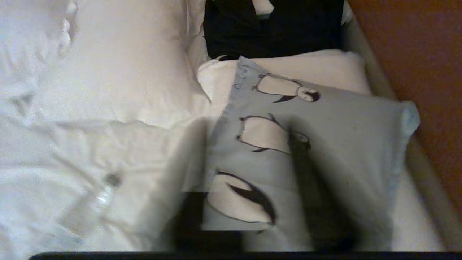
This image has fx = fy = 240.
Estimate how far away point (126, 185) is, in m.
0.594
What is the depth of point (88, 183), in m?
0.591
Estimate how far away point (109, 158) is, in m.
0.627
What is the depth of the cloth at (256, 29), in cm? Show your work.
Real size: about 50.1 cm
Endpoints: (204, 29), (340, 29)
Apparent size = 340 - 204 = 136 px
Depth = focal length * real size / apparent size = 240 * 50.1 / 136 = 88.4 cm
